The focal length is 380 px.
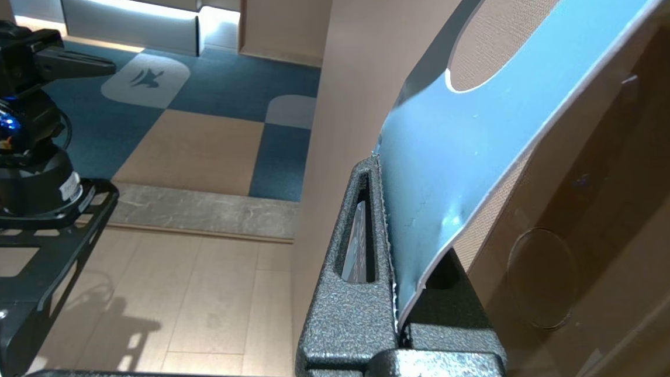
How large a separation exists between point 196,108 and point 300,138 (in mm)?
637

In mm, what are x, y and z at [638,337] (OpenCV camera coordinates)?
(87, 43, 104)

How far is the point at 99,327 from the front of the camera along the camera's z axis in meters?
1.05

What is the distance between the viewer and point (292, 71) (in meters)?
2.89

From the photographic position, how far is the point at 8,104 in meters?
0.43

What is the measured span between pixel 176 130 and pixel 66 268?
1578mm

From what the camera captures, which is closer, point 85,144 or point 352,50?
point 352,50

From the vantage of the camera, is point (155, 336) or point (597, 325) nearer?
point (597, 325)

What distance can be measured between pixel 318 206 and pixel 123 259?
81.9cm

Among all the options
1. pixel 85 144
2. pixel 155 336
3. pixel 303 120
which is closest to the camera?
pixel 155 336

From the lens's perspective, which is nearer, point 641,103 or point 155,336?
point 641,103

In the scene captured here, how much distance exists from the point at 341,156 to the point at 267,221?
922 millimetres

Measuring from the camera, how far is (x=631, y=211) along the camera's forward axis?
0.11 meters

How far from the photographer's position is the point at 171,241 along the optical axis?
1326 millimetres

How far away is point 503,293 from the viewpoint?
0.529 ft

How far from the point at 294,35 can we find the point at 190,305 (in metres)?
2.45

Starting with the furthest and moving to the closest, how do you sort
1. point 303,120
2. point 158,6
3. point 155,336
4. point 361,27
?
point 158,6
point 303,120
point 155,336
point 361,27

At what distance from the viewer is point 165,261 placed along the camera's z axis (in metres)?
1.26

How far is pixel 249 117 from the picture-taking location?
215.6cm

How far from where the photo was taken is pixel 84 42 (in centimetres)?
271.6

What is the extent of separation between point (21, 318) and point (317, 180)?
0.56m

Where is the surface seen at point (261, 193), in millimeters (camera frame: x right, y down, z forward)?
(-309, 21, 1605)

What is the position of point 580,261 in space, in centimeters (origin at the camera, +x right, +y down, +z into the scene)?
(8.3, 2.5, 12.3)
